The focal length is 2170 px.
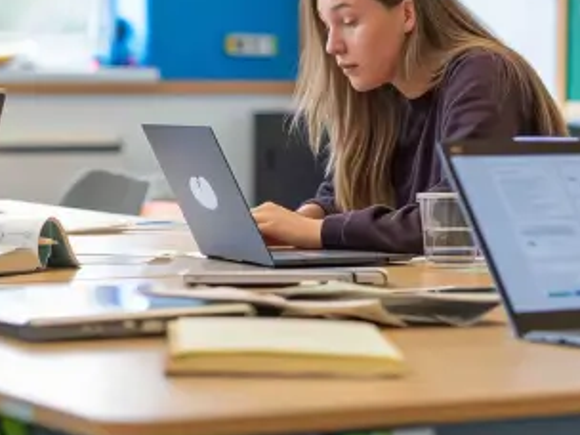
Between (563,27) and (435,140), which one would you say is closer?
(435,140)

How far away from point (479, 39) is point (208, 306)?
4.37 ft

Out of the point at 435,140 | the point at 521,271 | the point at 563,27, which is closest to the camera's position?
the point at 521,271

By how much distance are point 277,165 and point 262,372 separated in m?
4.55

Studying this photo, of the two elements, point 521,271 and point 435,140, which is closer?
point 521,271

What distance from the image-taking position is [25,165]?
621 centimetres

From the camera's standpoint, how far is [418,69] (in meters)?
3.44

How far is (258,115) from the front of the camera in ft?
21.2

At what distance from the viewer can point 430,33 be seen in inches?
136

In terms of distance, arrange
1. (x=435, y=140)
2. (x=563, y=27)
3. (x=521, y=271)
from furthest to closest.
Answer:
(x=563, y=27), (x=435, y=140), (x=521, y=271)

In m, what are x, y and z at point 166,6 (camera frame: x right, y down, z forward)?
(-0.37, -0.63, 6.45)

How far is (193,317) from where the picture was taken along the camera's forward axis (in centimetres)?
217

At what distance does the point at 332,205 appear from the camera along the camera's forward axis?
11.4 ft

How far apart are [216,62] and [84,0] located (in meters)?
0.48

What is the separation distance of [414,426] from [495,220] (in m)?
0.47

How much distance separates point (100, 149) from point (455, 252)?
3458 mm

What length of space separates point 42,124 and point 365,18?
295 centimetres

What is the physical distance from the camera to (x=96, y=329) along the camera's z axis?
210cm

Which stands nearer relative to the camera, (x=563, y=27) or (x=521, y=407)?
(x=521, y=407)

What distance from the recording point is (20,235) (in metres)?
2.78

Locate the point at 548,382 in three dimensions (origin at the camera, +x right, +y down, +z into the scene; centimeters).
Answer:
(22, 14, 189)

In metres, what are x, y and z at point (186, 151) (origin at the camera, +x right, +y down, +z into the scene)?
(-0.14, -0.09, 2.97)

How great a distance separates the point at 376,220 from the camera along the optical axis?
3095mm
